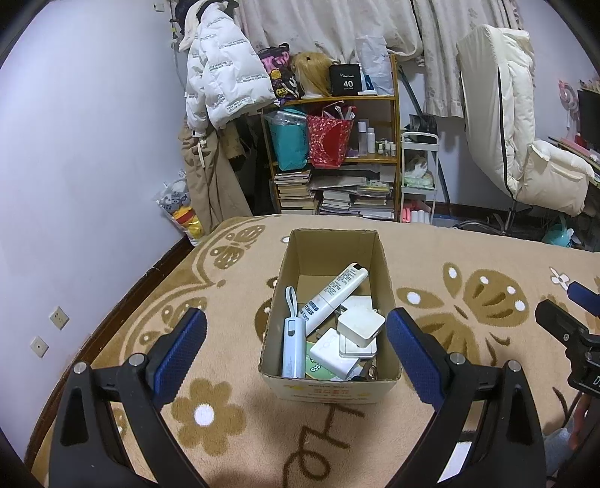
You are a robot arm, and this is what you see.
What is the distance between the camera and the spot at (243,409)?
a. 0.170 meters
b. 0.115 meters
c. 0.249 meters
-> c
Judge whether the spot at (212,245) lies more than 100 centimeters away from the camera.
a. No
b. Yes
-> a
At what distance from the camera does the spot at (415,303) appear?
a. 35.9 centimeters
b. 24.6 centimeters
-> a
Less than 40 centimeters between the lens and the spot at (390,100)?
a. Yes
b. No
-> b
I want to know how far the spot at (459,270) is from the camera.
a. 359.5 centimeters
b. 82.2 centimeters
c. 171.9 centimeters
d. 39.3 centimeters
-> d
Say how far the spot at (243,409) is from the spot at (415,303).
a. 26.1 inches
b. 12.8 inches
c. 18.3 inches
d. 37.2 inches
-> b
